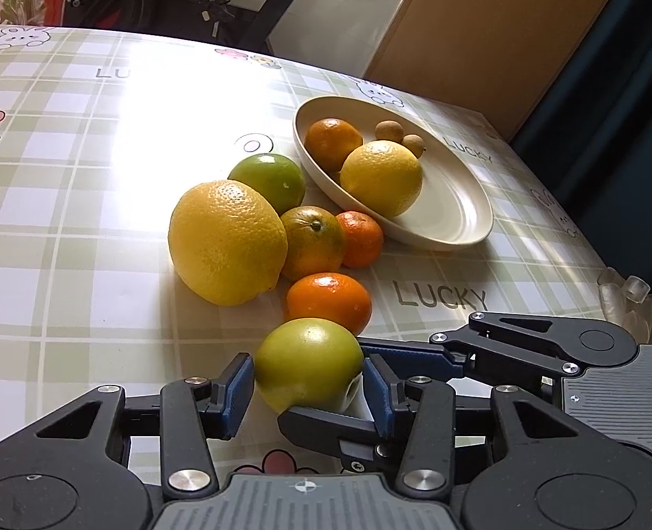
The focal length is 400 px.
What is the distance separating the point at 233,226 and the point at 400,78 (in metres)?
0.625

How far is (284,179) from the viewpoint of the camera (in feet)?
0.728

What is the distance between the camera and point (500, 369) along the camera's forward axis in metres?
0.153

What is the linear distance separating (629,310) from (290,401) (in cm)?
43.3

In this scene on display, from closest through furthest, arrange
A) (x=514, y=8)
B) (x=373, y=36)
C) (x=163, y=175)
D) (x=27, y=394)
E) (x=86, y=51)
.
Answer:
1. (x=27, y=394)
2. (x=163, y=175)
3. (x=86, y=51)
4. (x=514, y=8)
5. (x=373, y=36)

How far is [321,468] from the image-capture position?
16.3cm

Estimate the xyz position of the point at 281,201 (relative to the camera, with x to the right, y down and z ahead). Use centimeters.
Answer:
(-2.5, -3.6, 22.1)

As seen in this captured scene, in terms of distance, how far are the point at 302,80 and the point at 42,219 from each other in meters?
0.340

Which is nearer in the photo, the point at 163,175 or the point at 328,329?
the point at 328,329

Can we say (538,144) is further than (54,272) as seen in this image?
Yes

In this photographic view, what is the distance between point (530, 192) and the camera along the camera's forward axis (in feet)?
1.667

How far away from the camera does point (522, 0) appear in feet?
1.694

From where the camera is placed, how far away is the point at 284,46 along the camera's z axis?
128.1 centimetres

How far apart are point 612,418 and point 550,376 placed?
33mm

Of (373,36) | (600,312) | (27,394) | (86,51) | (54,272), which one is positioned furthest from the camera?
(373,36)

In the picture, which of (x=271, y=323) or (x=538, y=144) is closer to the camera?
(x=271, y=323)

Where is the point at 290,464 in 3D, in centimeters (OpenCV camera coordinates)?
(-1.5, 8.7, 15.9)

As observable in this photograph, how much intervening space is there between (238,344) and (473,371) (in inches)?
4.35

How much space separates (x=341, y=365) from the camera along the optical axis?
143 millimetres

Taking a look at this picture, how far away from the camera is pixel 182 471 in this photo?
0.060 meters

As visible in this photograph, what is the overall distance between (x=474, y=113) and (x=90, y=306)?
70.2cm

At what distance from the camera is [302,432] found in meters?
0.129

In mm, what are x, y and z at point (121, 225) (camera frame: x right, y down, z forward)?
(-114, -22, 202)
